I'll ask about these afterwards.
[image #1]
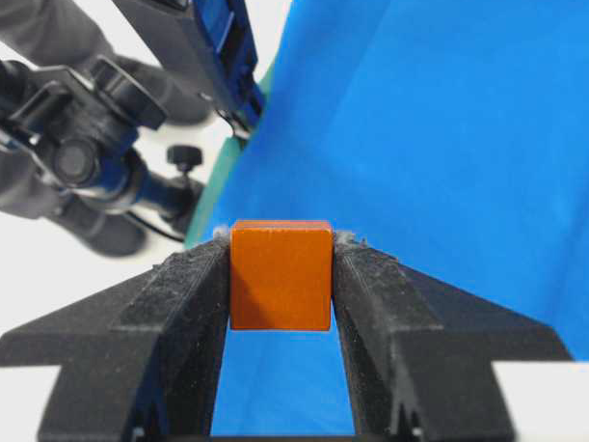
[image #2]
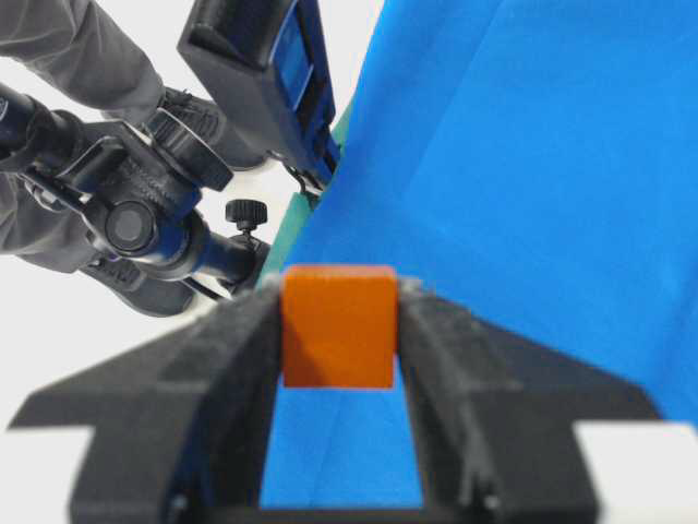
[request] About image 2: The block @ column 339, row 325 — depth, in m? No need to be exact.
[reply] 0.14
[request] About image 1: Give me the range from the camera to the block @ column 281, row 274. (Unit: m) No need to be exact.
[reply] 0.14
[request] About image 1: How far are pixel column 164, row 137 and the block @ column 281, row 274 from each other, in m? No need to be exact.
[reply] 1.13
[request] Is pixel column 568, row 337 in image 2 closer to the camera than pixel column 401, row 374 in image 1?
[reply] no
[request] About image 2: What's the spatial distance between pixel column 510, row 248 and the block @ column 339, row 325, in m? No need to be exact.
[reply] 0.30
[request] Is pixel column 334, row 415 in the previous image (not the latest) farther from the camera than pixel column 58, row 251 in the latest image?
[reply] no
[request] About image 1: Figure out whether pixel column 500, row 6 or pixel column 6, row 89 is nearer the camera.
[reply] pixel column 6, row 89
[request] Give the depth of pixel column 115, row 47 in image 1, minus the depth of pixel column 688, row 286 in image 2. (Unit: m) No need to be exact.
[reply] 0.91
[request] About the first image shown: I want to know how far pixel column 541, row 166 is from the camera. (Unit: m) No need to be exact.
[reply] 0.42
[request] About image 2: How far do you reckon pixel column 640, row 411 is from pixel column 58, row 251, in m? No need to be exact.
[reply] 1.19
